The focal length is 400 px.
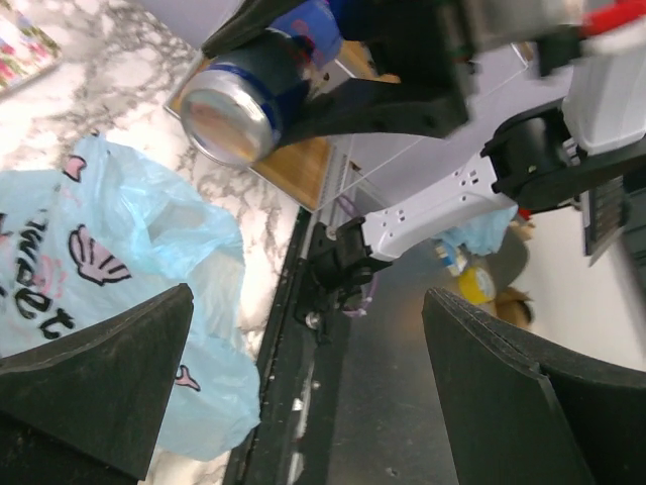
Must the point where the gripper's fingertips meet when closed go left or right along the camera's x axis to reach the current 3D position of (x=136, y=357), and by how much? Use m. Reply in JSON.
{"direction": "left", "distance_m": 0.044}

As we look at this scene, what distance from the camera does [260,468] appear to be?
48.5cm

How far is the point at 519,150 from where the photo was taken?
1.319 feet

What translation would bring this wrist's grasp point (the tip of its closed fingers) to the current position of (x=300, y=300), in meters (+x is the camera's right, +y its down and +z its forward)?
(-0.034, 0.065, 0.473)

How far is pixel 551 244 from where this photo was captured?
2471mm

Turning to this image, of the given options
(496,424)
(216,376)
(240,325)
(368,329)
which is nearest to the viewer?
(496,424)

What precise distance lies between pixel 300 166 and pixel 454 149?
1.015 feet

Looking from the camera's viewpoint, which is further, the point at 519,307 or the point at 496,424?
the point at 519,307

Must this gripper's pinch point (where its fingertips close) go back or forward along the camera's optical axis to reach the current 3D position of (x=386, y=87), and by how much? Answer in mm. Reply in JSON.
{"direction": "forward", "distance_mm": 63}

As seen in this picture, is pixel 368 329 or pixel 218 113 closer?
pixel 218 113

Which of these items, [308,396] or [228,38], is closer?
[228,38]

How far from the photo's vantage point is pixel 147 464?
0.368ft

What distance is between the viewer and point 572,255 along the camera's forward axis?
2.321 metres

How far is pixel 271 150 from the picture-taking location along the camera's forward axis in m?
0.210

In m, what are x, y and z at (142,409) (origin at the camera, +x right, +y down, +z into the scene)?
(-0.050, 0.045, 0.108)

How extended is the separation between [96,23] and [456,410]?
700mm

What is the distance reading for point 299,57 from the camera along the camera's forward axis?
219 mm

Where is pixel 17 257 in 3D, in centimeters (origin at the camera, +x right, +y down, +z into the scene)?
(-21.4, 0.7, 27.1)

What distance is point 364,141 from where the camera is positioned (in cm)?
82.5

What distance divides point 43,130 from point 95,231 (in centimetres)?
29.0

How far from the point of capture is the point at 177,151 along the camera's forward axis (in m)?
0.583

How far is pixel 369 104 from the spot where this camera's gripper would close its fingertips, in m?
0.112

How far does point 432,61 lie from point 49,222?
10.42 inches

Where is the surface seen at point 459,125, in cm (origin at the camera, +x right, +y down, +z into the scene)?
(6.3, -5.7, 18.6)

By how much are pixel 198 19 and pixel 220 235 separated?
1.537ft

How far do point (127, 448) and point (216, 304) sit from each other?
14.74 inches

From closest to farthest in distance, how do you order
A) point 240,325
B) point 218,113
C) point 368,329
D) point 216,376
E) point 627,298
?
point 218,113
point 216,376
point 240,325
point 368,329
point 627,298
